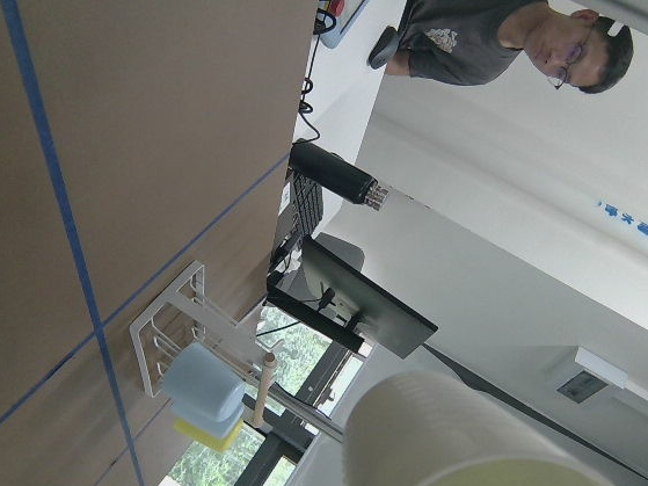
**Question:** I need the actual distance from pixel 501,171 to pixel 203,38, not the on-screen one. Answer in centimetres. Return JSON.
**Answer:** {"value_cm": 228.6}

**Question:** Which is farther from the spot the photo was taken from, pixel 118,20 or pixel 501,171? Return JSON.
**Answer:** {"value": "pixel 501,171"}

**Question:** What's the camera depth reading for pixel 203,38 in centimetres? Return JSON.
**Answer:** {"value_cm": 49.3}

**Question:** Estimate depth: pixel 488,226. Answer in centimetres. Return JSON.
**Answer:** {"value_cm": 242.9}

